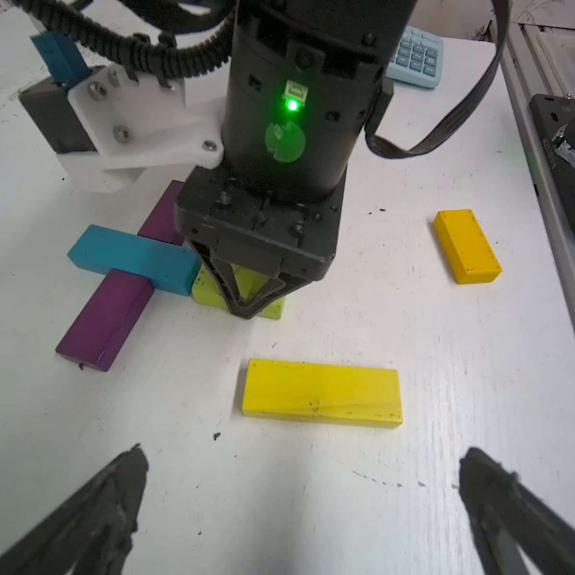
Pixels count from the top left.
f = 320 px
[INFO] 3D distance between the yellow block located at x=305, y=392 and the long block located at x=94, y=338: 13.1 cm
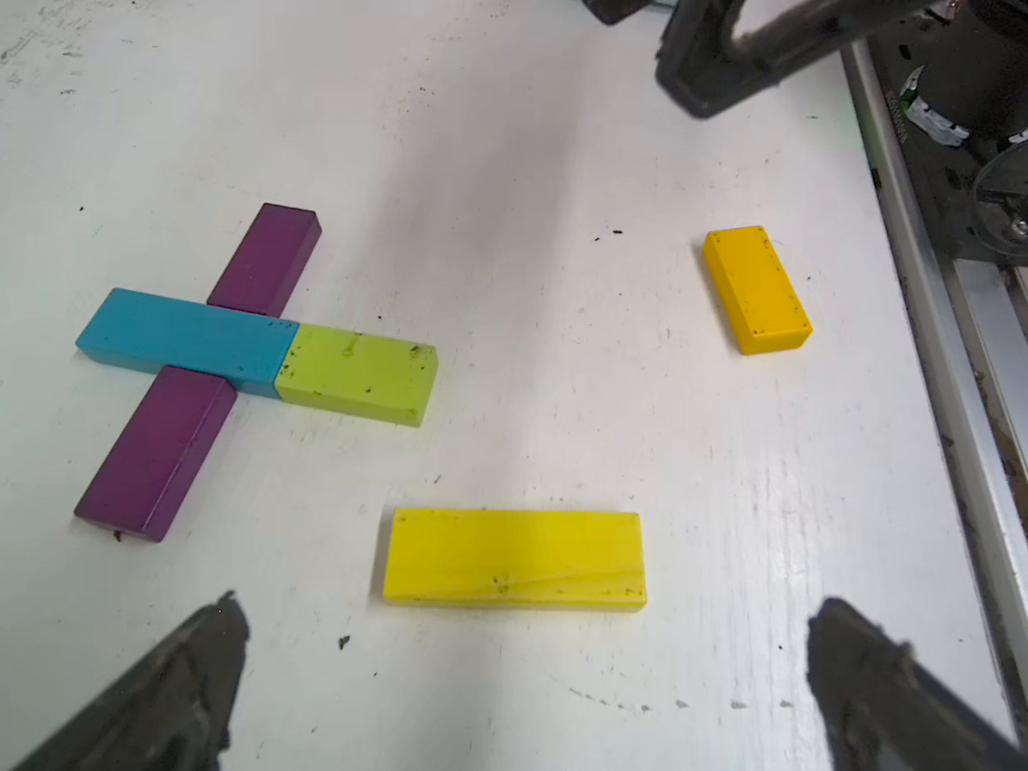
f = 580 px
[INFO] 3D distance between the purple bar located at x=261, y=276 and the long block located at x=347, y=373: 6.8 cm
